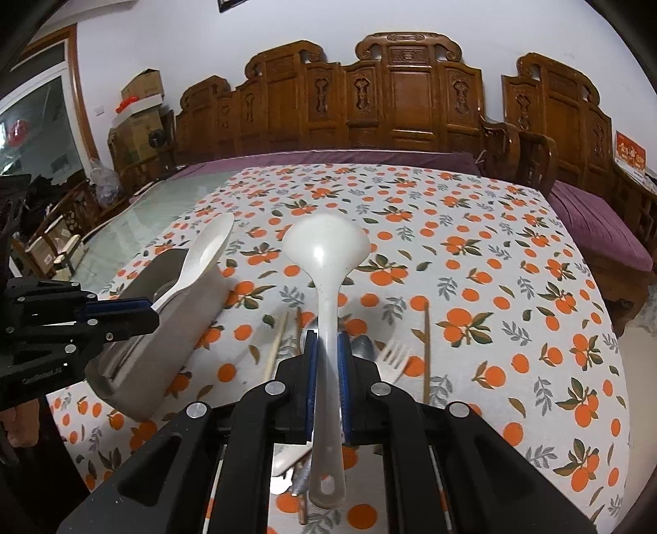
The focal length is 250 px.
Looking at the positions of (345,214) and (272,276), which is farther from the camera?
(345,214)

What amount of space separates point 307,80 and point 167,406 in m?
1.463

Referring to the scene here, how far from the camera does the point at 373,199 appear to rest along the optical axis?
43.6cm

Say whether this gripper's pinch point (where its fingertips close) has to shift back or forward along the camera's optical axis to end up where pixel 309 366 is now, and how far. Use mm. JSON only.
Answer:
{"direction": "back", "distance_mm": 37}

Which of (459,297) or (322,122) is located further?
(322,122)

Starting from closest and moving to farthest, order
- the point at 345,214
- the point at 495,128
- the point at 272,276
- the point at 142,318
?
the point at 142,318
the point at 272,276
the point at 345,214
the point at 495,128

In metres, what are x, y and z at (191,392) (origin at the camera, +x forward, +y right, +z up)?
(0.200, -0.131, -0.111)

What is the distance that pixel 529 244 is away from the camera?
293mm

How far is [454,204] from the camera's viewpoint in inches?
15.59

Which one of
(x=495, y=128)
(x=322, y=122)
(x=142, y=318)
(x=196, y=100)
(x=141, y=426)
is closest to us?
(x=142, y=318)

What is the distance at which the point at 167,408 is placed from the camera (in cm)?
18.5

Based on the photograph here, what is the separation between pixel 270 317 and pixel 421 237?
22.7 centimetres

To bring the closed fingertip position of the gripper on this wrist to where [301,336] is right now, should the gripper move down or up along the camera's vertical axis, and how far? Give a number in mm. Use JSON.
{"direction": "down", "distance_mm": 21}

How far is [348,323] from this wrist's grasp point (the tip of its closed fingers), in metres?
0.116

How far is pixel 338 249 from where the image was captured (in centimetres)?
13.4

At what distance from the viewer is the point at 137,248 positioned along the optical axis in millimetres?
458

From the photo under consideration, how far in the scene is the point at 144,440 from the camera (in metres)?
0.156

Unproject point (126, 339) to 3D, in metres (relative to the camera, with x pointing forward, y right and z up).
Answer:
(0.116, -0.123, -0.038)

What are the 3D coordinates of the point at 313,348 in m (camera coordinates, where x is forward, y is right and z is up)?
(0.106, -0.006, -0.031)

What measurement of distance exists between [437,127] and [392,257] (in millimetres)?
1009

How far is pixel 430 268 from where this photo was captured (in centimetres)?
28.5

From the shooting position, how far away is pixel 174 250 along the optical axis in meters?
0.300

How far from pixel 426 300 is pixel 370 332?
7.0 cm

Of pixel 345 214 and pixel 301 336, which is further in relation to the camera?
pixel 345 214

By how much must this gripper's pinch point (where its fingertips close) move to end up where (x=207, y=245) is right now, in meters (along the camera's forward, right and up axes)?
(0.032, -0.084, 0.058)

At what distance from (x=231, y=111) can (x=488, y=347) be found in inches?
69.40

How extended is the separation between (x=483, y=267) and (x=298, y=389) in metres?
0.286
